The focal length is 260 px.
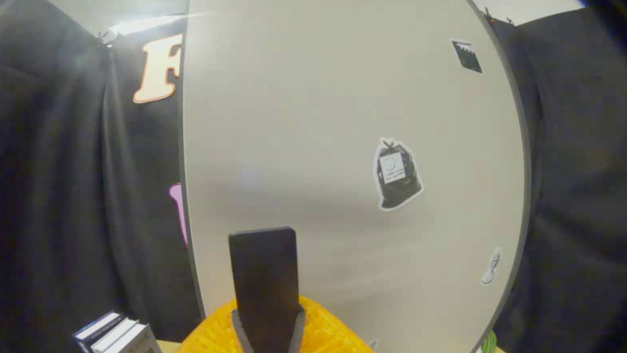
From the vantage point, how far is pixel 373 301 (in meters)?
0.188

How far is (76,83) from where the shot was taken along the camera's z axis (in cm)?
61.6

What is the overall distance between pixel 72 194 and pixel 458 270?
3.447ft

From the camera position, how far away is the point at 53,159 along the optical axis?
0.542 meters

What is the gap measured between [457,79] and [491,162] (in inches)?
3.81

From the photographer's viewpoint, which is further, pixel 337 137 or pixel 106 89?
pixel 106 89

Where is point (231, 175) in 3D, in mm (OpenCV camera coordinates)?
(-53, -1, 167)

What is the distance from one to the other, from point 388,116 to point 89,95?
1.066 meters

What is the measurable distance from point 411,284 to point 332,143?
14.9 cm

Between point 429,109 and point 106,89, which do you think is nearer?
point 429,109

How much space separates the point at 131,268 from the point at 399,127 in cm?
95.5

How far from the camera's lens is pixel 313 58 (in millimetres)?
183

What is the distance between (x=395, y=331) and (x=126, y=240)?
88.7cm

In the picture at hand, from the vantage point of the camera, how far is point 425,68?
20.5cm

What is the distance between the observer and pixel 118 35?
2.354 feet

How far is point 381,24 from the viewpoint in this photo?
0.650 ft

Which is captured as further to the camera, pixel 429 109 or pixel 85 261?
pixel 85 261

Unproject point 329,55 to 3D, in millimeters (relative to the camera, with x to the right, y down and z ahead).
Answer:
(15, -108, 186)

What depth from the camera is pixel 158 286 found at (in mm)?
709

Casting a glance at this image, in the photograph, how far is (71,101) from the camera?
61.1cm

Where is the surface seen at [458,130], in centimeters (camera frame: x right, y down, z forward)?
(13.2, -4.8, 21.1)
